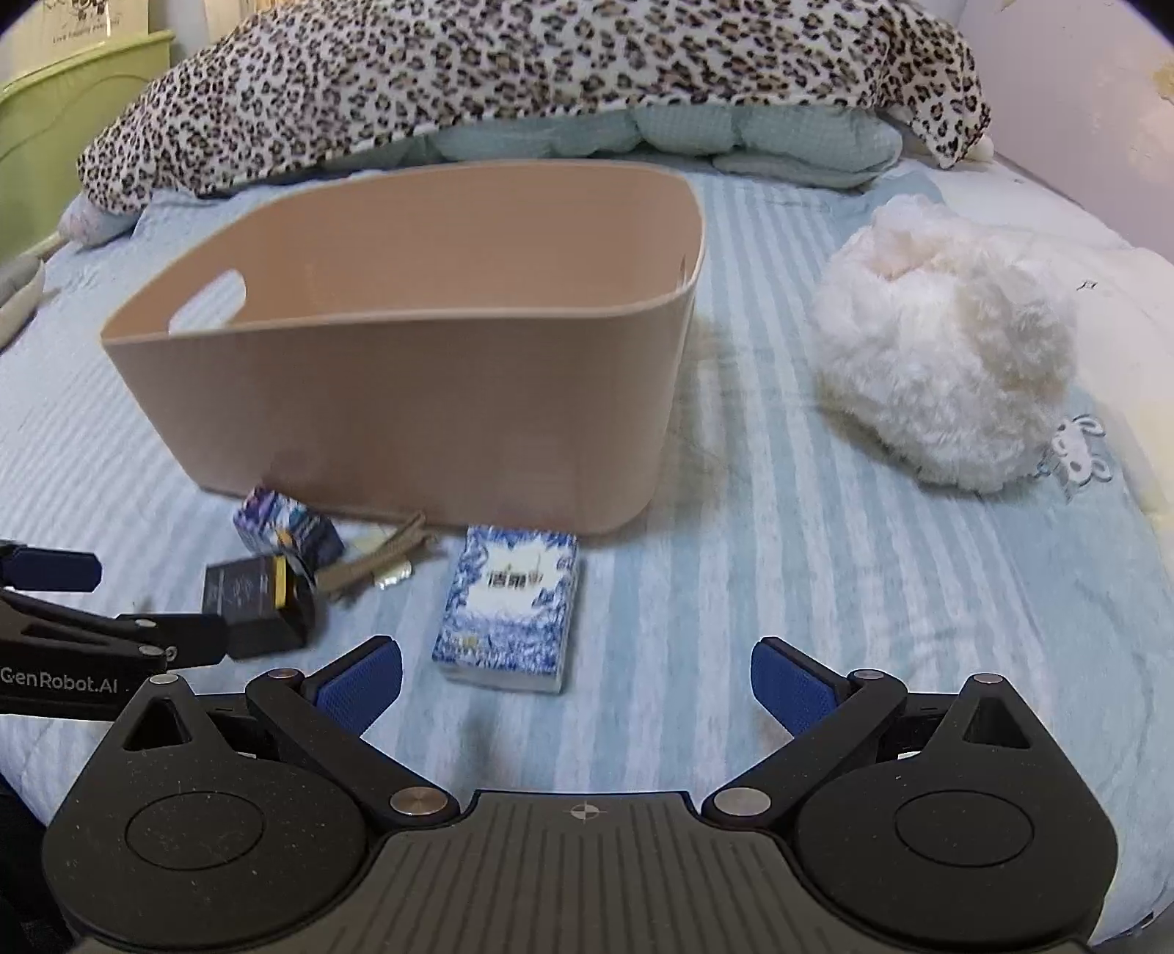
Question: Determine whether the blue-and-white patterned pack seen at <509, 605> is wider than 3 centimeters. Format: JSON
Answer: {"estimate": true}

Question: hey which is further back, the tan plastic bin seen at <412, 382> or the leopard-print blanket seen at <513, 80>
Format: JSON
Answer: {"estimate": "leopard-print blanket"}

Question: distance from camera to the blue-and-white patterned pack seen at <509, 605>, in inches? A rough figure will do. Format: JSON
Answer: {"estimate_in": 8}

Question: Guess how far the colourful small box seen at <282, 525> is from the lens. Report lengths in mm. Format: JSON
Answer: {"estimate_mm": 218}

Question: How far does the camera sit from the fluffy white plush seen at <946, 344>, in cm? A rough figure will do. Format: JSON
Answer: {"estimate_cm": 22}

